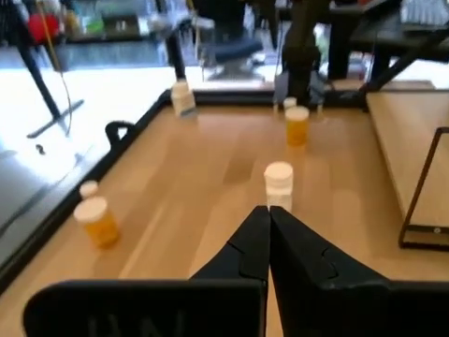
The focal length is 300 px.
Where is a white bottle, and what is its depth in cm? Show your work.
Pixel: (182, 95)
Edge pixels: (176, 82), (187, 114)
Span in pixels = sqrt((187 - 176)**2 + (114 - 82)**2) = 34 px
True span ~ 8.3 cm
Distance = focal length * true span / span in pixels = 300 * 8.3 / 34 = 73.2 cm
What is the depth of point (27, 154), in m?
2.349
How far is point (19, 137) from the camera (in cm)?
260.0
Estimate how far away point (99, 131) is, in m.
2.567
